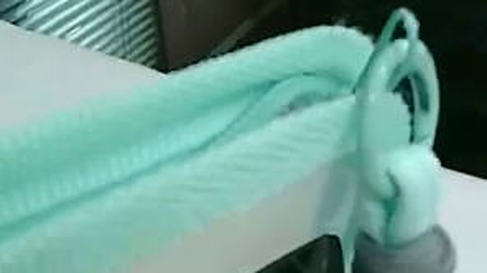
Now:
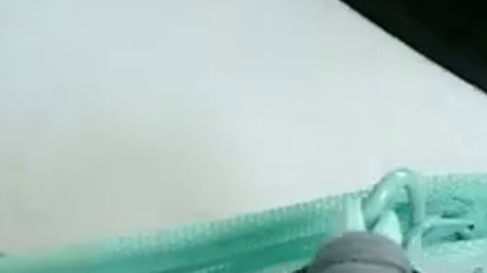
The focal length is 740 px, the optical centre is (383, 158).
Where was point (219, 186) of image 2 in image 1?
out of view
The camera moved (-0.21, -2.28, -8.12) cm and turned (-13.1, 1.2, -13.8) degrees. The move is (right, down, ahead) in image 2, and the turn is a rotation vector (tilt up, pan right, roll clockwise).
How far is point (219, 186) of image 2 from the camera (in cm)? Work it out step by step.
Same point in image 1: out of view, so can't triangulate
Depth by eye ≈ 38.8 cm
